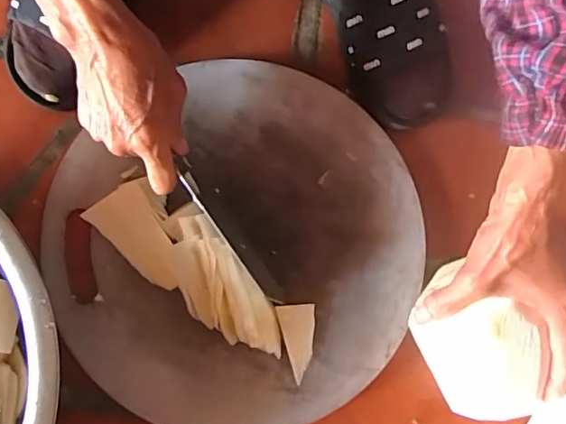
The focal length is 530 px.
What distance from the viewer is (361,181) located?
1.515 feet

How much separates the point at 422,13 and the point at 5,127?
0.37m

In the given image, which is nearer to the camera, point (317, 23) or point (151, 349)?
point (151, 349)

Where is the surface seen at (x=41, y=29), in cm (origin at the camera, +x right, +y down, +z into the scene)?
(-20.0, -15.1, 42.1)

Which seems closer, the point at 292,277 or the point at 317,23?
the point at 292,277

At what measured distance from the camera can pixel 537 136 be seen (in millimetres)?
328

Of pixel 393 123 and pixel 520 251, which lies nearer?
pixel 520 251

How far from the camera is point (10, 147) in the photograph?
0.44 metres

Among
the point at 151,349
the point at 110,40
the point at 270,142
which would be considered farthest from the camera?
the point at 270,142

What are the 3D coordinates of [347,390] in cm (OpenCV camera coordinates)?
(4.9, 14.0, 41.9)

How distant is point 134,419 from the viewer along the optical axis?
409mm

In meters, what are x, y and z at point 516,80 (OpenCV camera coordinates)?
(0.134, -0.076, 0.324)

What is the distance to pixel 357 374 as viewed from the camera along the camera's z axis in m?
0.42

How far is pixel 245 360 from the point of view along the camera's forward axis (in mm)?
416

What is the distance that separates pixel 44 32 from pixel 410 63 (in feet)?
1.00

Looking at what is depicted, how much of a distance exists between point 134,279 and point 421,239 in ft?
0.79

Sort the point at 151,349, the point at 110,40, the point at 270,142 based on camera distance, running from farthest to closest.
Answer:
the point at 270,142
the point at 151,349
the point at 110,40

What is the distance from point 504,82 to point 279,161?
0.19 meters

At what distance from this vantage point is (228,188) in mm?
449

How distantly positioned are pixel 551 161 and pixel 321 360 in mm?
216

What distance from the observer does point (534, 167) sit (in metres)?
0.33

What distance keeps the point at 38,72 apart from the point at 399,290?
0.35 m

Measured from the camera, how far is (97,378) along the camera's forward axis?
40.1 centimetres
